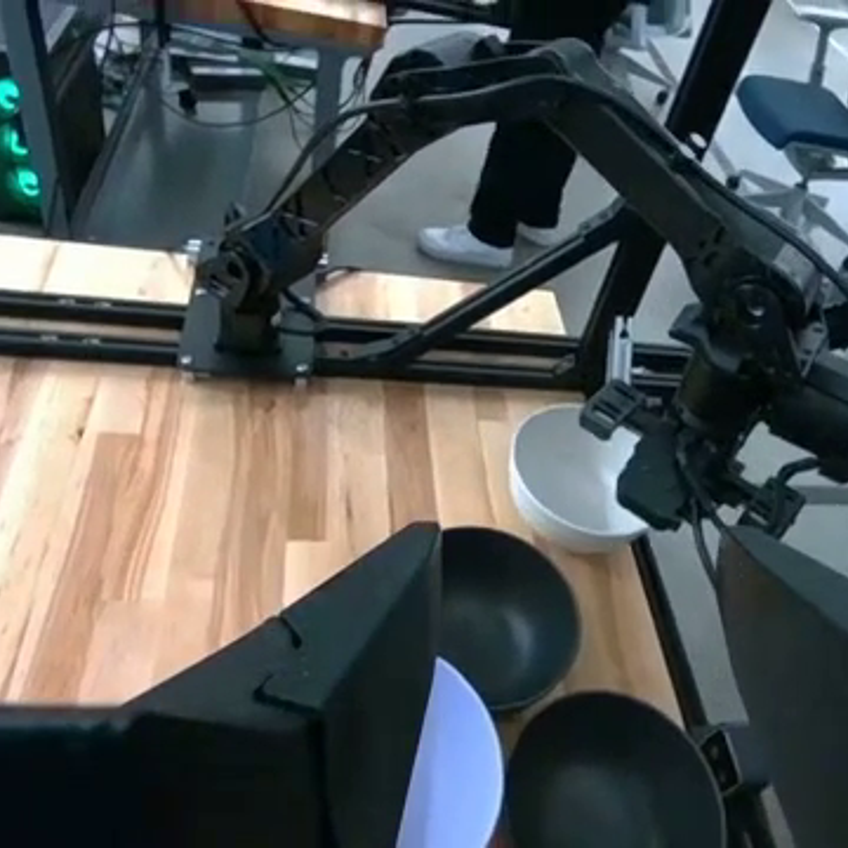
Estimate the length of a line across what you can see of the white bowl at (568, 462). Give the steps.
True span ≈ 14.3 cm
Edges: (568, 405), (580, 553)
Apparent span = √((580 − 568)² + (553 − 405)²) = 148 px
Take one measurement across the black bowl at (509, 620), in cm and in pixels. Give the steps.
True span ≈ 13.9 cm
Edges: (508, 535), (508, 712)
Apparent span = 712 − 535 = 177 px
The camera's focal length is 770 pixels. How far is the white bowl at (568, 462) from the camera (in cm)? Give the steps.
Distance = focal length × true span ÷ apparent span = 770 × 14.3 ÷ 148 = 74.4 cm
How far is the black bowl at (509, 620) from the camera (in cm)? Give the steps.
Distance = focal length × true span ÷ apparent span = 770 × 13.9 ÷ 177 = 60.5 cm
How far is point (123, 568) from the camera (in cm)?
60.0
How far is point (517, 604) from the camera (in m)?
0.62
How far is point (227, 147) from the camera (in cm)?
260.8
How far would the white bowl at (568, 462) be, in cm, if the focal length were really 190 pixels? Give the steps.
Distance = focal length × true span ÷ apparent span = 190 × 14.3 ÷ 148 = 18.4 cm
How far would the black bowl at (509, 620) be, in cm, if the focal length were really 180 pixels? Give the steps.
Distance = focal length × true span ÷ apparent span = 180 × 13.9 ÷ 177 = 14.1 cm
